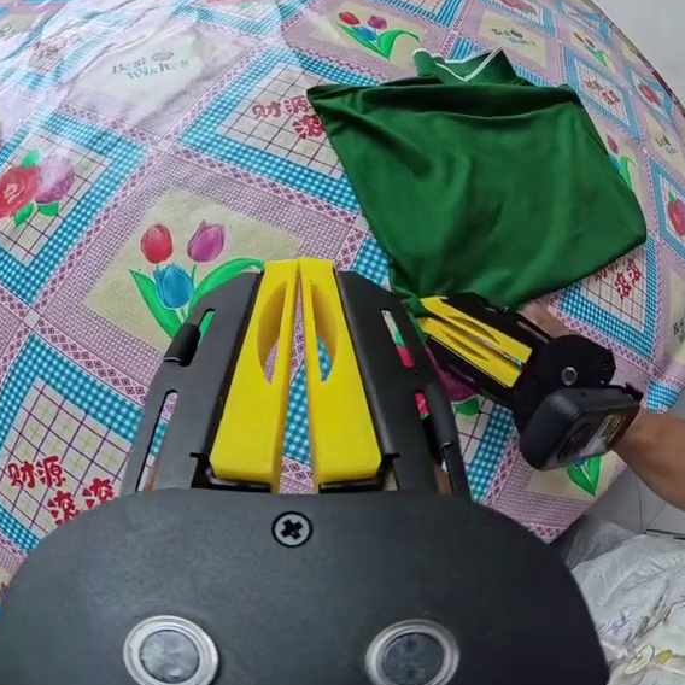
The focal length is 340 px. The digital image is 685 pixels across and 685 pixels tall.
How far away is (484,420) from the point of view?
0.459m

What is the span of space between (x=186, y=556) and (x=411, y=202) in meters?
0.506

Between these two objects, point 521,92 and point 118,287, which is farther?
point 521,92

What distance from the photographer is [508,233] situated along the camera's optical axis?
504 millimetres

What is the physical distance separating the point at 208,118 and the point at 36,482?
24.53 inches

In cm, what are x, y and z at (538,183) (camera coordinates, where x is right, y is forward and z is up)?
(38.2, 53.6, 27.7)

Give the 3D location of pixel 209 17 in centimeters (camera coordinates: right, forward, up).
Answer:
(-28.4, 47.4, 70.9)

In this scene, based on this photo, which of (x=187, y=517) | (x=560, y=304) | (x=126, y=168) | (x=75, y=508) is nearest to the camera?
(x=187, y=517)

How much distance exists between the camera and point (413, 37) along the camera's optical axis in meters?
0.567

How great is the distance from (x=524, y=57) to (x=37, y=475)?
4.505 ft

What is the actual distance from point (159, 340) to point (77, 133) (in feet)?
1.380

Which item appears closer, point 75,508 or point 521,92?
point 75,508

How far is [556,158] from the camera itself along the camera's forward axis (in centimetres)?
55.6

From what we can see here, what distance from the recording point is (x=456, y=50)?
1.934 feet

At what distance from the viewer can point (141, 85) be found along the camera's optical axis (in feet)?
1.399

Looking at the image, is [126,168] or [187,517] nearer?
[187,517]

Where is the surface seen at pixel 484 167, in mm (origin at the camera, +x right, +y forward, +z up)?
(260, 517, 295)

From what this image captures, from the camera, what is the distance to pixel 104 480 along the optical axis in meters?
0.350

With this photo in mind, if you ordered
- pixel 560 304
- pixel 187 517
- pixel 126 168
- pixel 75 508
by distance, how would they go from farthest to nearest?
pixel 560 304, pixel 126 168, pixel 75 508, pixel 187 517

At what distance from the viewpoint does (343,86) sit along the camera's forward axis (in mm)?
465

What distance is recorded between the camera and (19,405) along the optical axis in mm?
332

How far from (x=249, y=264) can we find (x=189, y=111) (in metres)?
0.313
